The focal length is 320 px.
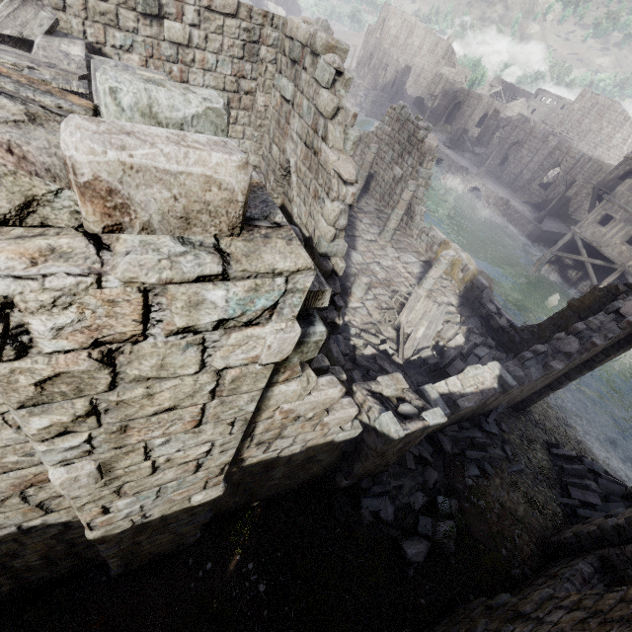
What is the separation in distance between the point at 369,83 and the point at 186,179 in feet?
276

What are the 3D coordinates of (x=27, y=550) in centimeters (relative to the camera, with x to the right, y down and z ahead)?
(-335, 272, 366)

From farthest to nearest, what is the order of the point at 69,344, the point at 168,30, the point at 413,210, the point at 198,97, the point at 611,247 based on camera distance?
the point at 611,247, the point at 413,210, the point at 168,30, the point at 198,97, the point at 69,344

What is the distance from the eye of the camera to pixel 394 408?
21.7 feet

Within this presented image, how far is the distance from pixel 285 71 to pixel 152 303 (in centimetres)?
992

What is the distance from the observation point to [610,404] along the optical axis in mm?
18547

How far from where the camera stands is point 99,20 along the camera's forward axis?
7.28m

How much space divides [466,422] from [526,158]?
142ft

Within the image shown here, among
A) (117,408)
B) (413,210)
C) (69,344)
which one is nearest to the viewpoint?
(69,344)

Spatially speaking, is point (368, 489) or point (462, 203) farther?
point (462, 203)

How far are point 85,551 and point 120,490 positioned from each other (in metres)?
3.39

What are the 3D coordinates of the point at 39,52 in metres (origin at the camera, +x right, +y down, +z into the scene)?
(-4.17, -3.98, 4.78)

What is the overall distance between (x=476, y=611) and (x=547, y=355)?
6.76 m

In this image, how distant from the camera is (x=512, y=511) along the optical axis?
9117 mm

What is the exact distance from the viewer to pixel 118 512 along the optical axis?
2949 mm

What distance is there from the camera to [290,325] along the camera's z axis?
1764 millimetres

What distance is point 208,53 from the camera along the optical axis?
335 inches

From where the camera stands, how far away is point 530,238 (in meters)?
33.9

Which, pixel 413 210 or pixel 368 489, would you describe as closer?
pixel 368 489

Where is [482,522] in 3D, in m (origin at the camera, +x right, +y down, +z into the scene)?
(4.50, 5.60, 8.55)

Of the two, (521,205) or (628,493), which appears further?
(521,205)

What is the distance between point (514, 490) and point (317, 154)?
36.8ft

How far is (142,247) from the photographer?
49.0 inches
